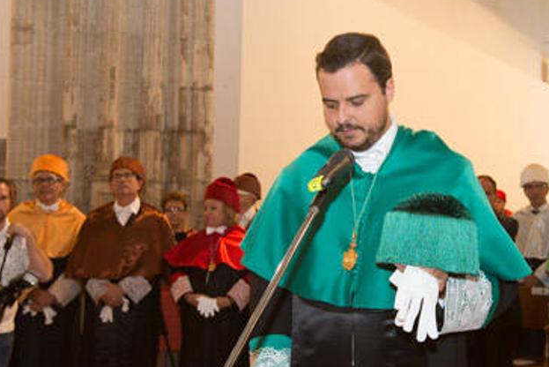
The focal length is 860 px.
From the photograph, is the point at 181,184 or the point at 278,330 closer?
the point at 278,330

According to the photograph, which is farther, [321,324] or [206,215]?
[206,215]

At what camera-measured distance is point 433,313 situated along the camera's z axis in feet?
5.64

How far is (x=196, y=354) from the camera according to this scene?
5585 millimetres

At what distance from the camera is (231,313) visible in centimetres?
545

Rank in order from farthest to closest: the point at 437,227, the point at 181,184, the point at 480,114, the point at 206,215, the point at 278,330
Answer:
the point at 480,114 > the point at 181,184 > the point at 206,215 > the point at 278,330 > the point at 437,227

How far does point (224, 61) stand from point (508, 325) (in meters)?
3.17

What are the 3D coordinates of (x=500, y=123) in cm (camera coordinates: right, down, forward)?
(303, -80, 1136)

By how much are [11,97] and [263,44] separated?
6.58 feet

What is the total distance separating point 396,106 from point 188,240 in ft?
12.7

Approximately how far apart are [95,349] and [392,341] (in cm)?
393

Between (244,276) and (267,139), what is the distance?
7.02ft

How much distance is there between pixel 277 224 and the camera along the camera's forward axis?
2.10m

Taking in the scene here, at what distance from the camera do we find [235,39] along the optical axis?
279 inches

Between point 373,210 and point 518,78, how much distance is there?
35.1 ft

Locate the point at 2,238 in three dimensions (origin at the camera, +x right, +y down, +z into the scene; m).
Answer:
(-1.37, 0.28, 4.63)

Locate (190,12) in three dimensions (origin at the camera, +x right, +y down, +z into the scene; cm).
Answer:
(-64, -134, 694)

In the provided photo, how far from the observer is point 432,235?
1700mm

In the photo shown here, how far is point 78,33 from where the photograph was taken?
272 inches

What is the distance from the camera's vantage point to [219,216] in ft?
18.6

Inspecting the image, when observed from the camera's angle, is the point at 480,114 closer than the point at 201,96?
No

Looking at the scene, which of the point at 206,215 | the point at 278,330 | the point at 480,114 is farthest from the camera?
the point at 480,114

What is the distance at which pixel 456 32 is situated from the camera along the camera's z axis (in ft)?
35.2
